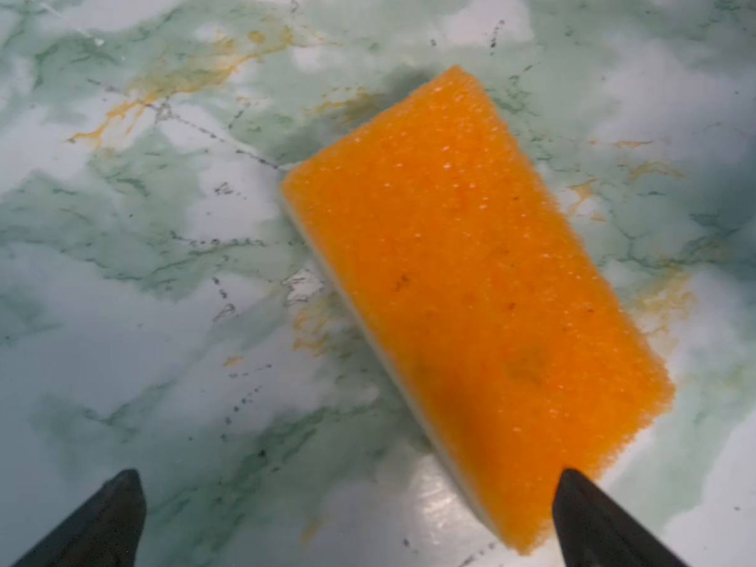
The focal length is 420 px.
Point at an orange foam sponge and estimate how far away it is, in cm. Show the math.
Pixel: (527, 372)
Opposite edges: (366, 125), (594, 475)
Size in the image = sqrt((594 - 366)^2 + (475 - 125)^2) = 418 px
Real size: about 11.2 cm
Distance from the camera = focal length * real size / size in the image = 420 * 11.2 / 418 = 11.3 cm
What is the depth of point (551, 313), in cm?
12.3
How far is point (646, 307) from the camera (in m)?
0.154
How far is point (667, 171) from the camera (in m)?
0.164
